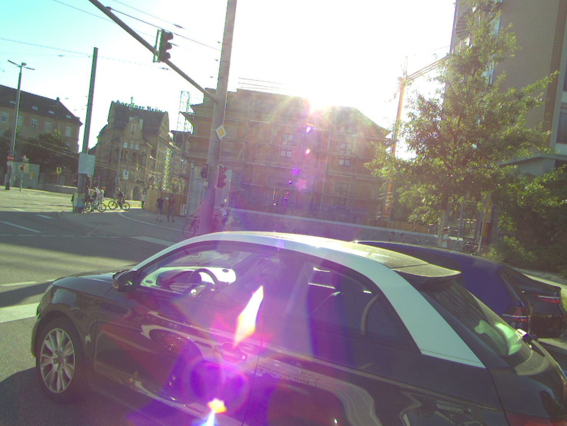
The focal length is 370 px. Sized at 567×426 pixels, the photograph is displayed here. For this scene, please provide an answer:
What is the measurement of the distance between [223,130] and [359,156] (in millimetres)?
25451

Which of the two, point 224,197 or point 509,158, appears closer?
point 509,158

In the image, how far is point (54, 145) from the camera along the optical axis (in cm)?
7289

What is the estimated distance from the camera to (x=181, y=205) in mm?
34200

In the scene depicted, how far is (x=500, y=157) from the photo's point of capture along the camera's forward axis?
938 cm

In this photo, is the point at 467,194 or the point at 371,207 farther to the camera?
the point at 371,207

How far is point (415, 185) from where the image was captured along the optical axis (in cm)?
1042

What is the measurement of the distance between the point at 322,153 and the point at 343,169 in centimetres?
281

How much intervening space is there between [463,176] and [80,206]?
23119 millimetres

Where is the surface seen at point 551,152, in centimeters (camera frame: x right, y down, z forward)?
(570, -124, 792)

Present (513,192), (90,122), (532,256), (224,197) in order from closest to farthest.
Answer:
(513,192) → (532,256) → (90,122) → (224,197)

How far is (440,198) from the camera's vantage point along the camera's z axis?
1016 cm

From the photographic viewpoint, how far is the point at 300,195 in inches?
1477

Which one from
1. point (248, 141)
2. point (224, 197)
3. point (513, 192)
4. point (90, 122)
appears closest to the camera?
point (513, 192)

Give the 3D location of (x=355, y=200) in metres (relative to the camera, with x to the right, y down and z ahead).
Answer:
(7.52, -1.26, 38.36)

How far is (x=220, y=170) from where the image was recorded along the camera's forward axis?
13.6m

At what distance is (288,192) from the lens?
4362 cm

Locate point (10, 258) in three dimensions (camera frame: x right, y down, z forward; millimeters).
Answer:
(-5738, 918, 7613)

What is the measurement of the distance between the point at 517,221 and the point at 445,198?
62.7ft

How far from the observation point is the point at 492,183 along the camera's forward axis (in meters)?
8.62

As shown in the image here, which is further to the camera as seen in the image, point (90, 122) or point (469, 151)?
point (90, 122)

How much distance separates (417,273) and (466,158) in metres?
8.12

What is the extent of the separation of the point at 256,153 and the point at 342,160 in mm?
11189
